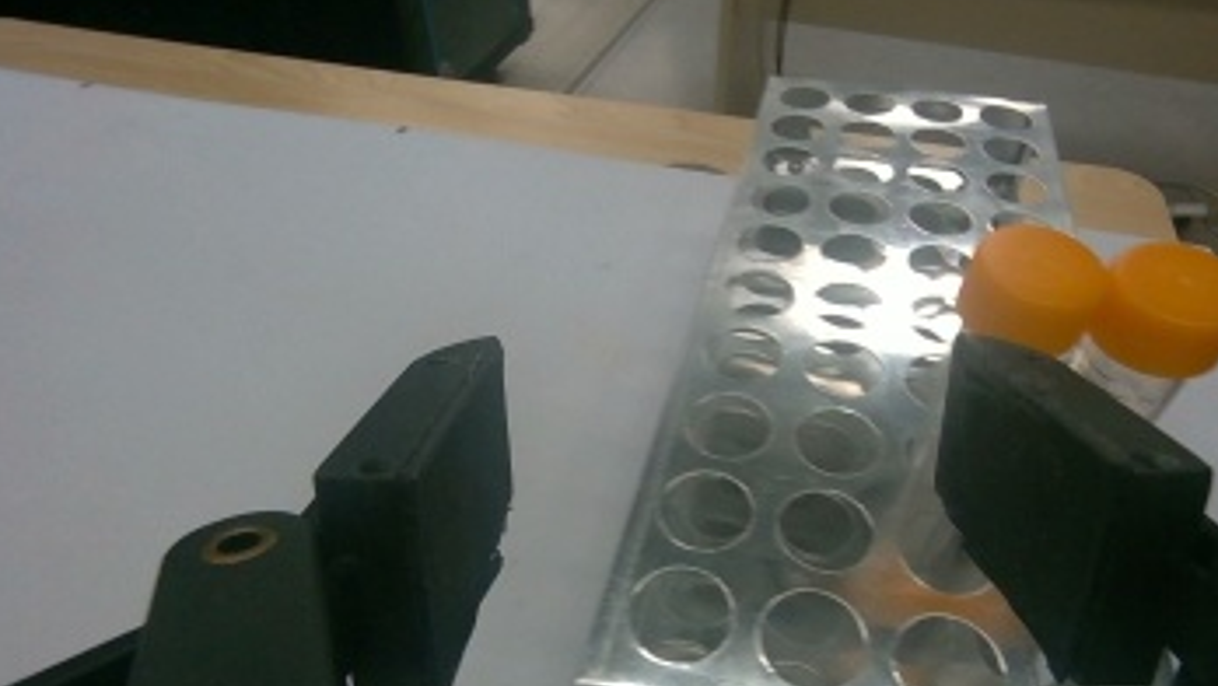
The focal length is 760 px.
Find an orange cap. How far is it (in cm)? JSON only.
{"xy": [1034, 274], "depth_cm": 11.6}
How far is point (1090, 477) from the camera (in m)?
0.076
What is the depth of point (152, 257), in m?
0.325
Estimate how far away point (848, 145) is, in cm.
25.3
